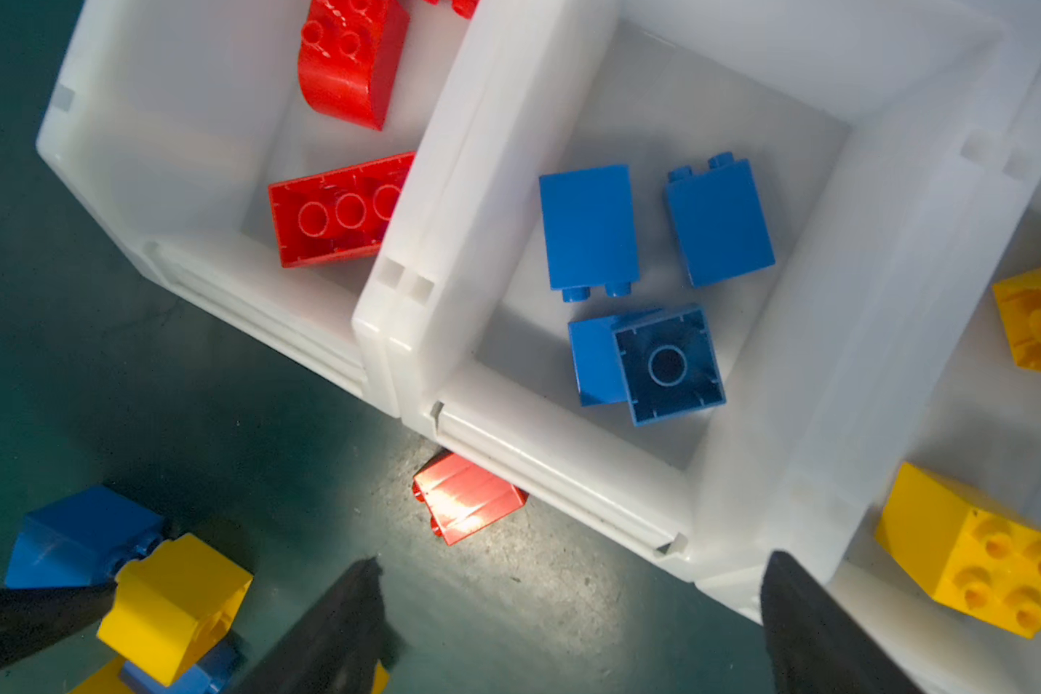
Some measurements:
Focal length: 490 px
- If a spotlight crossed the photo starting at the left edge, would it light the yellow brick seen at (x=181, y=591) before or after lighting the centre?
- before
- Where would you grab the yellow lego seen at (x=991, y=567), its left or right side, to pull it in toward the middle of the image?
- left
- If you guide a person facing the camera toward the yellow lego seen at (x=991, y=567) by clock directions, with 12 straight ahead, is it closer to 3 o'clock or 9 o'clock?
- 9 o'clock
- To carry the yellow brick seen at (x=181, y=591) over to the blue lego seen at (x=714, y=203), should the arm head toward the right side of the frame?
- yes
